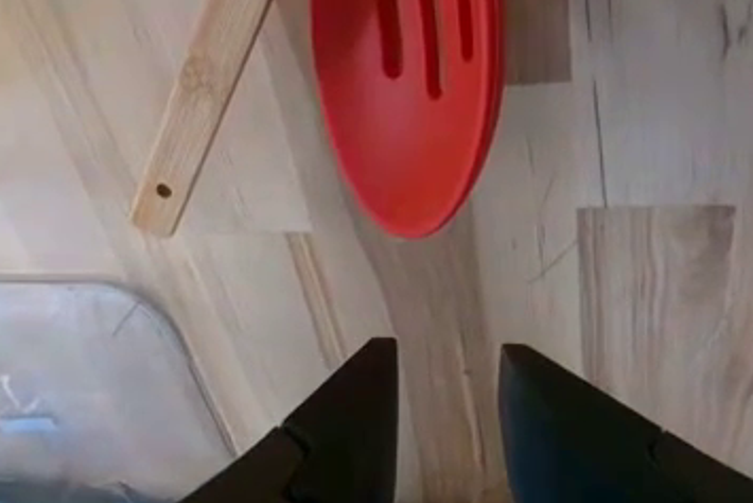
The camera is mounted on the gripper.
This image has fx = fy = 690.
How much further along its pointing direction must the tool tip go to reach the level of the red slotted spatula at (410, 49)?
8.3 cm along the approach axis.

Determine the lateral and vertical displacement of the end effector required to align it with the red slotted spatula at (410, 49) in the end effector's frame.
You'd move 0.6 cm left and 4.7 cm up.

